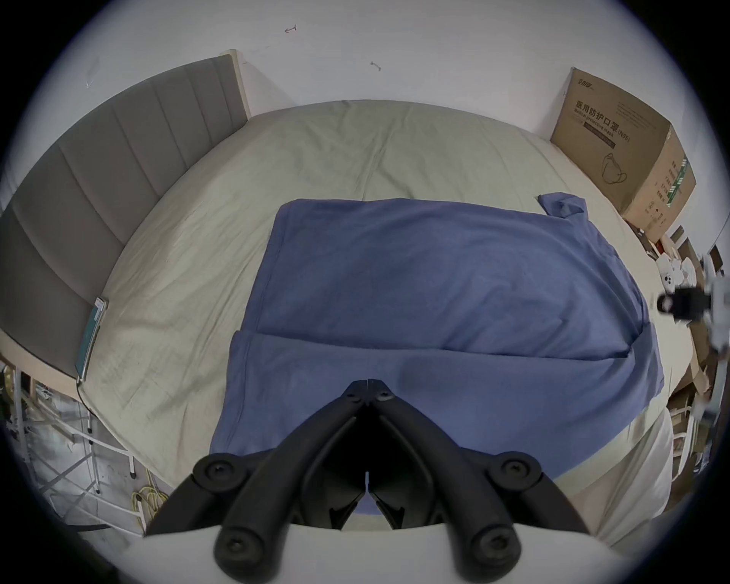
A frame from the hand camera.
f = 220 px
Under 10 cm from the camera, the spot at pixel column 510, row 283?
No

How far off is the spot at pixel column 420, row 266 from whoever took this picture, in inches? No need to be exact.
I'd estimate 8 in.

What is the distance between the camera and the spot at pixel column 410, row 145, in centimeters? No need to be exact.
I'd estimate 38 cm.

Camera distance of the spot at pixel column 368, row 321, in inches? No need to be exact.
It's about 7 in away.

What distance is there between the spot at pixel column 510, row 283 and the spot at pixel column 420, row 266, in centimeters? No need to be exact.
The distance is about 10 cm.

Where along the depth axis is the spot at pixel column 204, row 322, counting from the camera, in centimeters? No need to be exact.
It's about 19 cm away.

